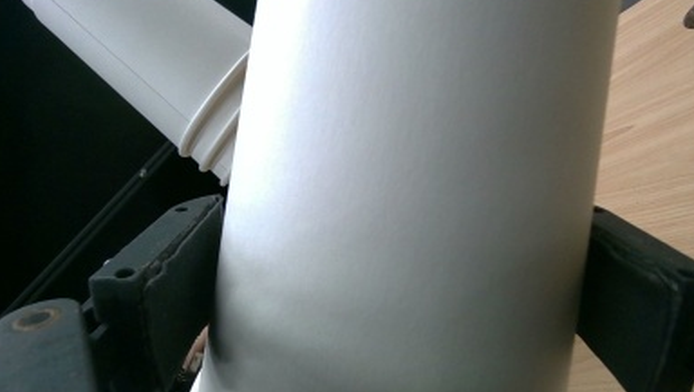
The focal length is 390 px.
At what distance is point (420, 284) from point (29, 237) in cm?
141.6

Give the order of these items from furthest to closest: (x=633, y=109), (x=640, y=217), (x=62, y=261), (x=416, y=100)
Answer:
(x=62, y=261), (x=633, y=109), (x=640, y=217), (x=416, y=100)

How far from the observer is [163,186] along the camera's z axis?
53.31 inches

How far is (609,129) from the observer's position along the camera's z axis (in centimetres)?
30.7

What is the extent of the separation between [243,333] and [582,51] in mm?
76

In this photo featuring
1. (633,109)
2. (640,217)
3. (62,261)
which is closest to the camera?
(640,217)

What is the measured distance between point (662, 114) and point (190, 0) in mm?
316

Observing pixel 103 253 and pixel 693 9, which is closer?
pixel 693 9

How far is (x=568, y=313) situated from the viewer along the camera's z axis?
0.073 meters

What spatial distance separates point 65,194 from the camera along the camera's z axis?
1191 mm

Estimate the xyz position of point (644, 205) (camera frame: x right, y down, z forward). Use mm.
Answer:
(184, 6, 241)

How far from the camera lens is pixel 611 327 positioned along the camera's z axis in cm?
7.2

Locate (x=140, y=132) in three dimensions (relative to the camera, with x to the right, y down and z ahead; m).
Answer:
(-0.710, -0.218, 1.341)

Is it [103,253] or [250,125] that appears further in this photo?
[103,253]

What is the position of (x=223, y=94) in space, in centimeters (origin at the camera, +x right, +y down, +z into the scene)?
(-6.3, -5.1, 19.9)

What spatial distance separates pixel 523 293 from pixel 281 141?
4.8cm

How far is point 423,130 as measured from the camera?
6.0 centimetres

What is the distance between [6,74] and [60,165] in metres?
0.295

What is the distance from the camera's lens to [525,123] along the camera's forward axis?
6.2 centimetres

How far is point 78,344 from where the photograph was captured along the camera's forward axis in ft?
0.179

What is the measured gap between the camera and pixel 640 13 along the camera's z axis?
0.369m

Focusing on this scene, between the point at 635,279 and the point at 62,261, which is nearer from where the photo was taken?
the point at 635,279

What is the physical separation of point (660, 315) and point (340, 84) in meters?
0.062
